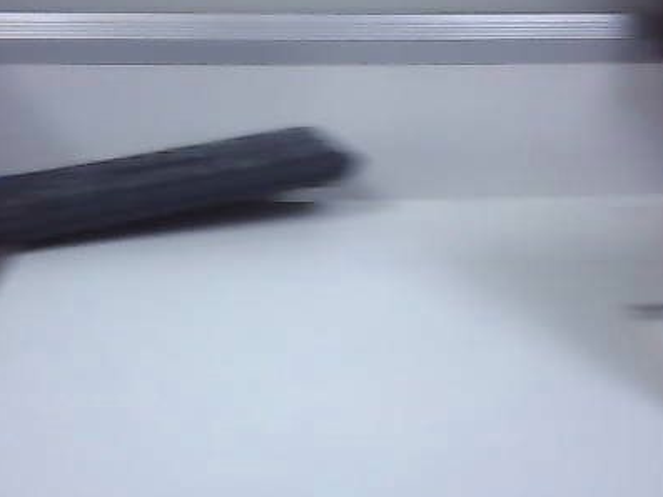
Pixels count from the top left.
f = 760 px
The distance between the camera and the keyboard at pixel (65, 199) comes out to 44.8 centimeters.
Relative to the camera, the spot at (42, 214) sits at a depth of 43.7 centimeters.
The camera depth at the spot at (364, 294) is 40.5 centimeters.
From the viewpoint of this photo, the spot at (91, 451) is 28.6 centimeters away.
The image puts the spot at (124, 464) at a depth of 27.9 centimeters.
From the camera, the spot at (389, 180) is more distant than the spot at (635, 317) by 22.4 centimeters.
